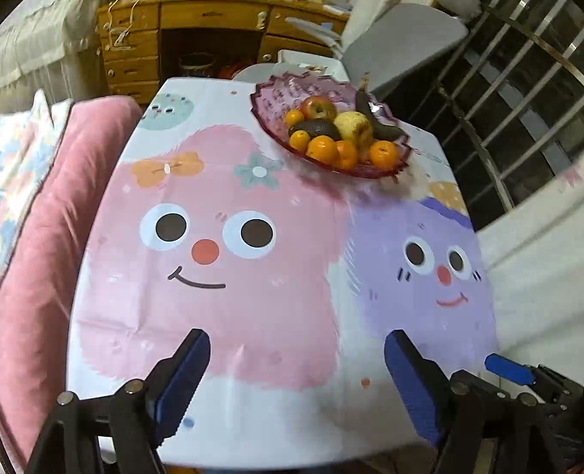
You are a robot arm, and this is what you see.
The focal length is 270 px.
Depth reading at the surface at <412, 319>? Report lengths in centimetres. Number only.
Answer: 33.9
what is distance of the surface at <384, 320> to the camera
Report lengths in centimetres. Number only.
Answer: 32.7
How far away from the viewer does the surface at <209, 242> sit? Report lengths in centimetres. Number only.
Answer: 32.1
